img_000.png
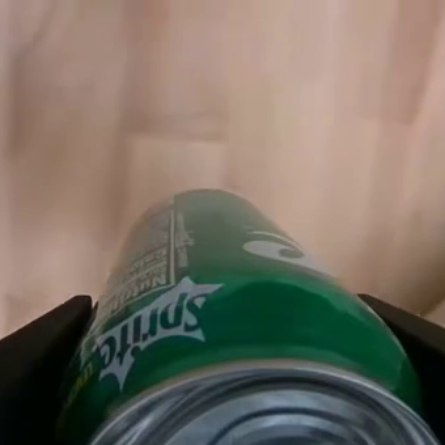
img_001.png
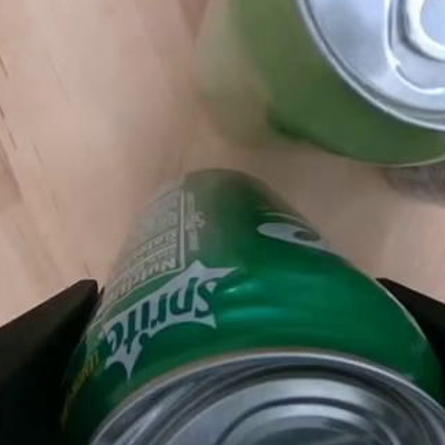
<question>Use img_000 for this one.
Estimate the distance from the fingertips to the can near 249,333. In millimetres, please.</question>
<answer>49</answer>
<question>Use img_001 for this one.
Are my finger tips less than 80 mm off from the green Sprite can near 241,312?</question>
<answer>Yes.</answer>
